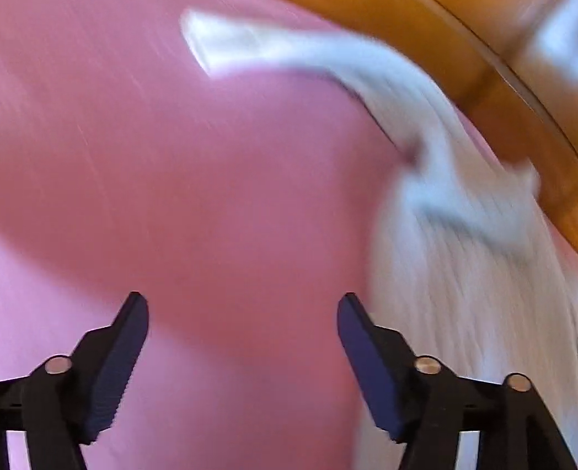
Weighing the point at (x=374, y=348) against the point at (x=268, y=181) for camera distance, the nearer is the point at (x=374, y=348).
Of the point at (x=145, y=169) and the point at (x=336, y=5), nearest the camera position is the point at (x=145, y=169).
Between the point at (x=384, y=38) and the point at (x=318, y=207), the greater distance from the camera belongs to the point at (x=384, y=38).
From the viewpoint of this photo, the point at (x=4, y=35) is 14.7 cm away.
